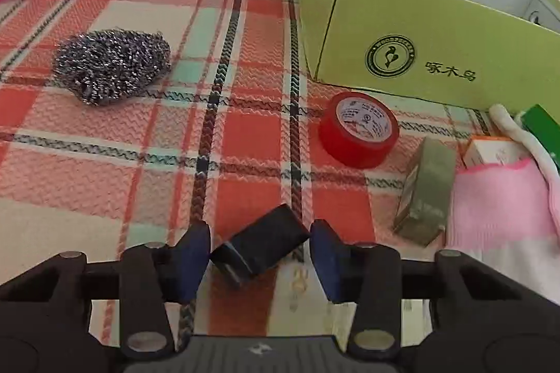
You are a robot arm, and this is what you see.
What gripper opening do I need for the small black block? Answer: ~2.0 cm.
Please, the length of the small black block? Answer: ~3.8 cm.
I'd like to know which is nearer the camera: the steel scourer or the small black block. Answer: The small black block.
